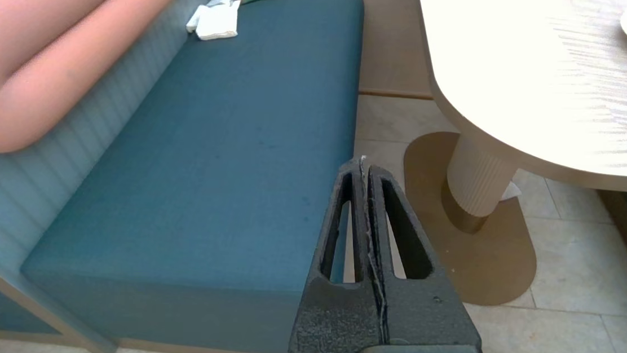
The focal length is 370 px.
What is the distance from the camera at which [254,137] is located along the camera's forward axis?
32.27 inches

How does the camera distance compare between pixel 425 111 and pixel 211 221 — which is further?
pixel 425 111

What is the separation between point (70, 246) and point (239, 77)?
55.9 centimetres

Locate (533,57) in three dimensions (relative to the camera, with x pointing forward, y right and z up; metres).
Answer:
(0.471, 0.287, 0.156)

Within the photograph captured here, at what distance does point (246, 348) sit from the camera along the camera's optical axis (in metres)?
0.82

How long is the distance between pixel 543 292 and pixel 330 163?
83.6cm

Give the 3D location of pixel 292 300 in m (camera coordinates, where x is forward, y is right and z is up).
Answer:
(0.600, -0.033, -0.202)

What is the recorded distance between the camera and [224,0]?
4.292 feet

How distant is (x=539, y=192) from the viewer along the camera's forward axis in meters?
1.35

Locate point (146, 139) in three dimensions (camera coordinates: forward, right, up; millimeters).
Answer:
(827, -365, 81)

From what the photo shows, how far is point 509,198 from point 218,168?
3.418ft

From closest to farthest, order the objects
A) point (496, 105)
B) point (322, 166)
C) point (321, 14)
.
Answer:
point (496, 105), point (322, 166), point (321, 14)

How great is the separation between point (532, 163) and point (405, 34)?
1352 mm

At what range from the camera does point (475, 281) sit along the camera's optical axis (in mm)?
1077

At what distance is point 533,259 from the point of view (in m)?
1.13

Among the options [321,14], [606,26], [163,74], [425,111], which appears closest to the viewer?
[606,26]

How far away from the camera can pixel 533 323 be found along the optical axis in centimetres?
102.8

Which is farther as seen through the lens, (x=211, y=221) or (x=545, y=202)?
(x=545, y=202)

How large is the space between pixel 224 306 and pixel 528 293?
3.067 feet

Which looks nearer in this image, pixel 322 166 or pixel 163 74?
pixel 322 166

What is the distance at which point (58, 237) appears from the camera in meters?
0.65

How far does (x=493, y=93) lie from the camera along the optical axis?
16.23 inches

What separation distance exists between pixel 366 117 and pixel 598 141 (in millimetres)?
1327
